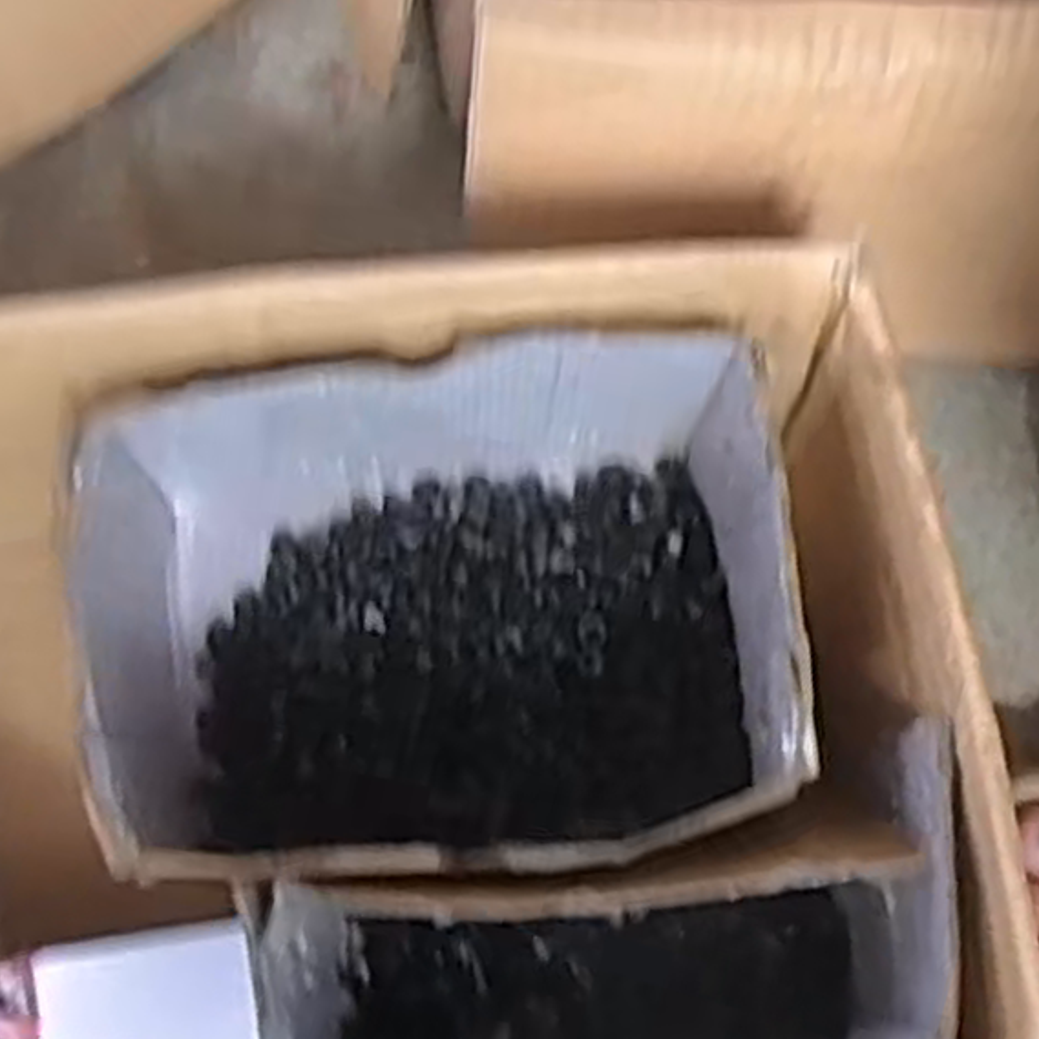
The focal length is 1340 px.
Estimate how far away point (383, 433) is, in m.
0.389
